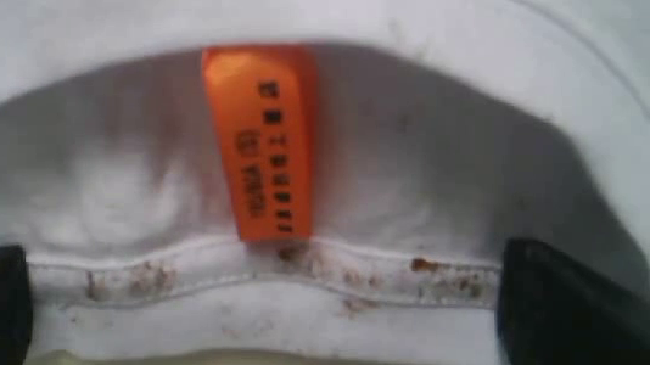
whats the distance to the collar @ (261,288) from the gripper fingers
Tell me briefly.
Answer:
Distance is 0.5 cm.
